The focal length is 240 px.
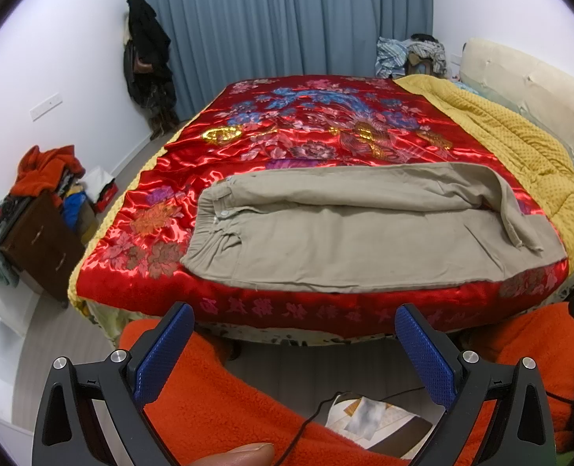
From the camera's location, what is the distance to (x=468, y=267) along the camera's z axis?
1.140 ft

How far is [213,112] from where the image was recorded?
3.611 ft

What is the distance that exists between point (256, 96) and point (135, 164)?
1587 mm

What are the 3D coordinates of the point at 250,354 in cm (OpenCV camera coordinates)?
(-12.5, 40.2, 72.5)

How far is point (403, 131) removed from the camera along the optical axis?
75.7 centimetres

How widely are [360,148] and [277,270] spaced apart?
48.9 centimetres

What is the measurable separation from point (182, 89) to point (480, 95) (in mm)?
3021

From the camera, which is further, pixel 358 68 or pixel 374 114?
pixel 358 68

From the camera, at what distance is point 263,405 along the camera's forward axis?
0.230 meters

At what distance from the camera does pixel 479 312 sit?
1.105ft

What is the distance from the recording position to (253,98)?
1194mm

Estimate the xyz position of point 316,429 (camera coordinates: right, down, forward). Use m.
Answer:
(0.031, 0.221, 0.204)

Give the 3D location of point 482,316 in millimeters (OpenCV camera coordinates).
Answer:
(389, 167, 345)

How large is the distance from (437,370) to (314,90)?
4.759ft

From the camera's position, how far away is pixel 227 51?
205.6 cm

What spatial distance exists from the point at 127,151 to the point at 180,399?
270.6 cm

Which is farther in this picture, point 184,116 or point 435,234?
point 184,116

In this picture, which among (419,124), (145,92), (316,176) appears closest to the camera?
(316,176)

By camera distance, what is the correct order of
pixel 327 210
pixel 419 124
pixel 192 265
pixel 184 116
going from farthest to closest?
pixel 184 116
pixel 419 124
pixel 327 210
pixel 192 265

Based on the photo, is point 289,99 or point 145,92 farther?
point 145,92

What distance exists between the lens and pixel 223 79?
230.0 cm

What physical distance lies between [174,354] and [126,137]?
2790 mm

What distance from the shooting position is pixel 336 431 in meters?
0.230
